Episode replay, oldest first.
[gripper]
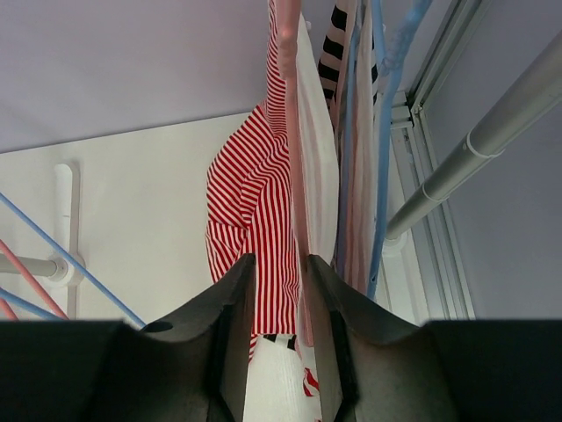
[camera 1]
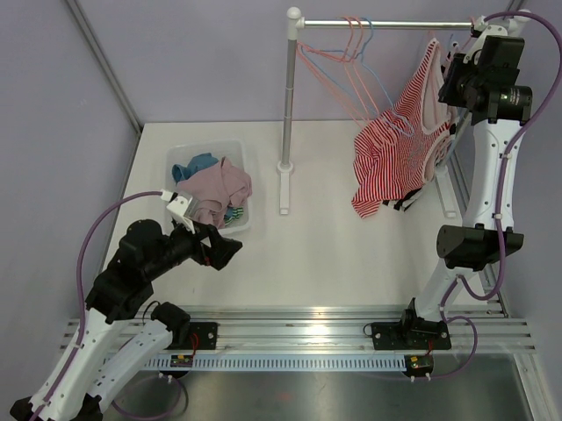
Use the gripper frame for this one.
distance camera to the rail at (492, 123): 17.4 centimeters
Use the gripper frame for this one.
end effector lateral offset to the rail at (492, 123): right: 10.8 centimeters
